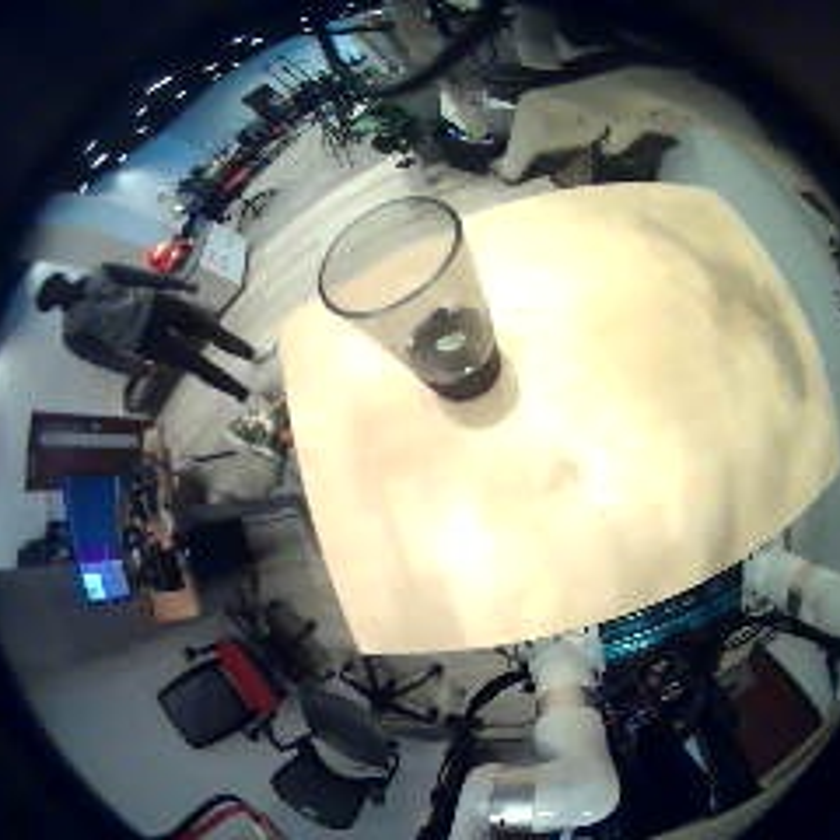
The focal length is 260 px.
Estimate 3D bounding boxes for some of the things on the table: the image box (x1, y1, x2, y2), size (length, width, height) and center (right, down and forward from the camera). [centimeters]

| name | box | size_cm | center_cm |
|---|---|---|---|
| clear glass cup | [318, 196, 500, 399] | [16.3, 11.8, 25.2] | [1.5, -11.9, 30.1] |

